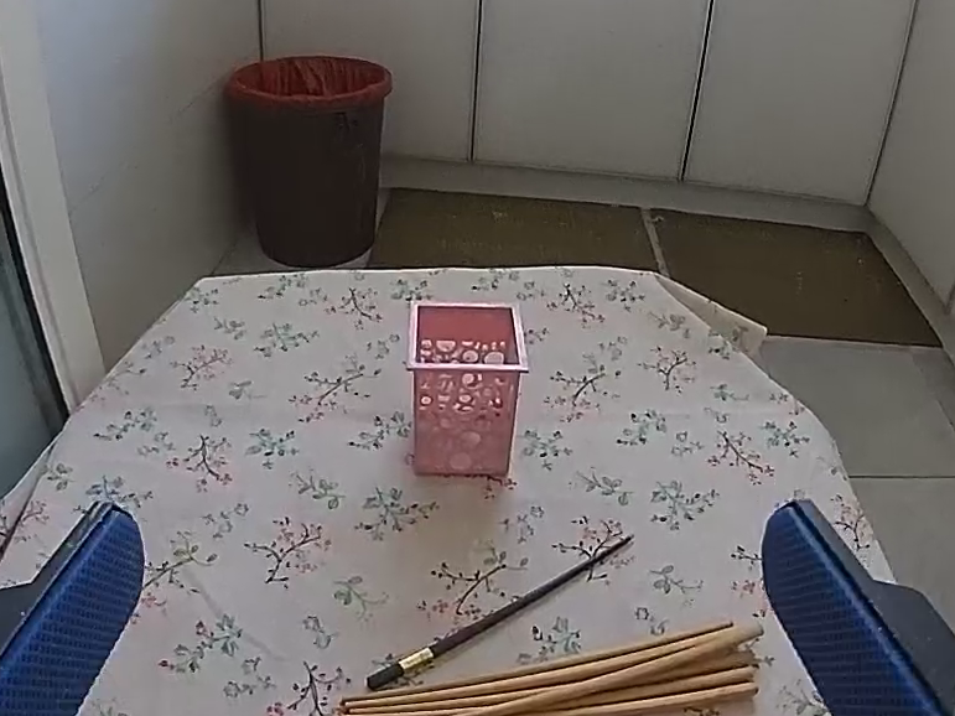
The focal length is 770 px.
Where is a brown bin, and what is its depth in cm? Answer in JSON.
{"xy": [302, 113], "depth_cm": 108.6}
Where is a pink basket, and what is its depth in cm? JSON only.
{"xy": [467, 415], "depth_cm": 50.3}
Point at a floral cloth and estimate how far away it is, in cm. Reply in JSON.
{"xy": [254, 431], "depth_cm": 56.1}
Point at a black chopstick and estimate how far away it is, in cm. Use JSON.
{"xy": [426, 655], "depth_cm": 40.8}
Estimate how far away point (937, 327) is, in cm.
115.8
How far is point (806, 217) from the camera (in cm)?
143.2
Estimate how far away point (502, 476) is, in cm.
53.6
